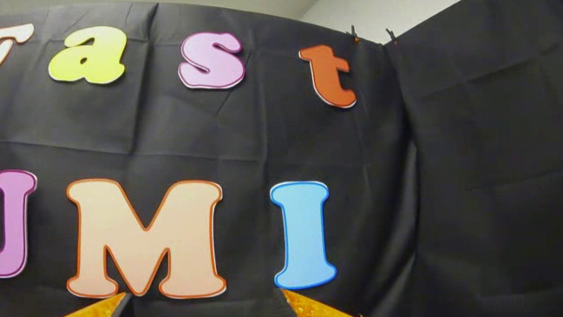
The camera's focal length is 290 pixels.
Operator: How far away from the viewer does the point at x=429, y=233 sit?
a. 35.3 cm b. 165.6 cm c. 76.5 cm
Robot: c
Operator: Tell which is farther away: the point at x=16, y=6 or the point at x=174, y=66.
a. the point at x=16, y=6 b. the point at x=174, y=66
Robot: a
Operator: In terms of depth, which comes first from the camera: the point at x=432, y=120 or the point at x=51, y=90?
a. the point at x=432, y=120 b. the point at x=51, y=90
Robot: b
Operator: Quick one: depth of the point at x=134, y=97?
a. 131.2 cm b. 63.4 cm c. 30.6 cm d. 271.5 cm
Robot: b
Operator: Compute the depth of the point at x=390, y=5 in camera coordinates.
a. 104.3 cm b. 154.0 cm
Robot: b
